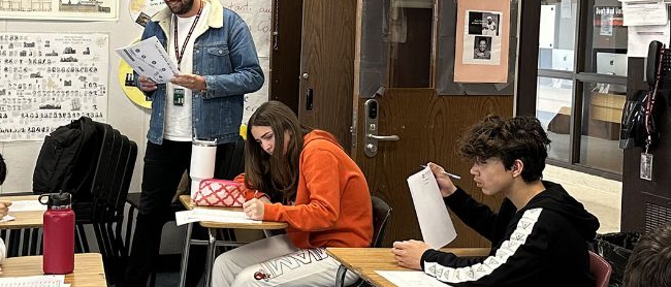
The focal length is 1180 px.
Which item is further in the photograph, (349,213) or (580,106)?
(580,106)

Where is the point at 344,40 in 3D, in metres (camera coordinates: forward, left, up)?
(5.83, -0.04, 0.50)

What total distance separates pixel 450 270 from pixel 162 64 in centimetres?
220

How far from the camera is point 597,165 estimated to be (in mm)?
7098

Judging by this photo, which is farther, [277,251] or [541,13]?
[541,13]

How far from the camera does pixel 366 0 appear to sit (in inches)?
219

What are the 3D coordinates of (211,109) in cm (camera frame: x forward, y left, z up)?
(548, 58, 16)

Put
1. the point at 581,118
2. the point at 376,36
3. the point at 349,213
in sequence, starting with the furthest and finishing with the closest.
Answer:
1. the point at 581,118
2. the point at 376,36
3. the point at 349,213

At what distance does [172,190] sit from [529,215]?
2.73 meters

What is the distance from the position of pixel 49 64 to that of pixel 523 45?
8.02ft

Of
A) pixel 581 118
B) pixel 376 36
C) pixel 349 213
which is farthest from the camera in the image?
pixel 581 118

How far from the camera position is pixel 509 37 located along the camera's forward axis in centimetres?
585

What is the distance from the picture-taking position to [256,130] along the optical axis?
4550mm

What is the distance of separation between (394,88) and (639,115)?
1159 mm

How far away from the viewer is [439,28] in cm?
572

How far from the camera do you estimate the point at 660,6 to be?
16.7 feet

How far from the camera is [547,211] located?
10.9 ft

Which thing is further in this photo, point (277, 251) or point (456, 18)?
point (456, 18)

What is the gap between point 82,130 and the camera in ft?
18.5

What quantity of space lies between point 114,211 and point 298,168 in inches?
65.2

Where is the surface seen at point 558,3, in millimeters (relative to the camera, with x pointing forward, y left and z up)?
(7122, -1306, 816)

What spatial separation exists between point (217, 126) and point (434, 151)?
3.52 feet

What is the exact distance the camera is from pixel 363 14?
5.56 m
